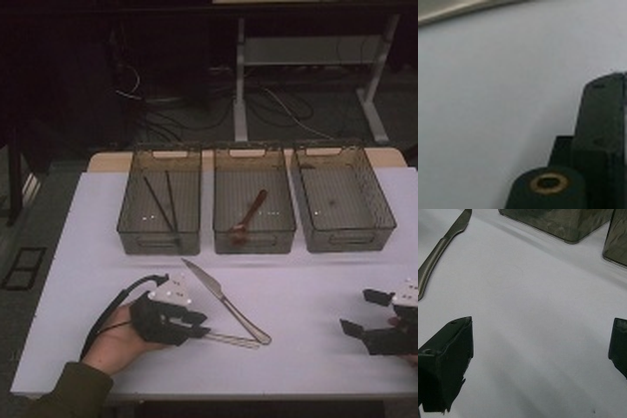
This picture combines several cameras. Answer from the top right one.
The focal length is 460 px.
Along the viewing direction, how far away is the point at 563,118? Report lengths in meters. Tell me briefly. The camera is separated from the point at 563,118 by 0.131 meters.
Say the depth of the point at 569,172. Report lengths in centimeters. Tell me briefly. The point at 569,172 sits 7.4 centimeters from the camera.
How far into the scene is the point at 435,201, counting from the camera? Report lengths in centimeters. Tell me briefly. The point at 435,201 has a depth from the camera of 12.7 centimeters.
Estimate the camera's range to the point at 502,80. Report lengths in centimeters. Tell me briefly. Relative to the camera, the point at 502,80 sits at a depth of 13.8 centimeters.
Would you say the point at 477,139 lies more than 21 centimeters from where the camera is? no
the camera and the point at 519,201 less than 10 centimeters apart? yes
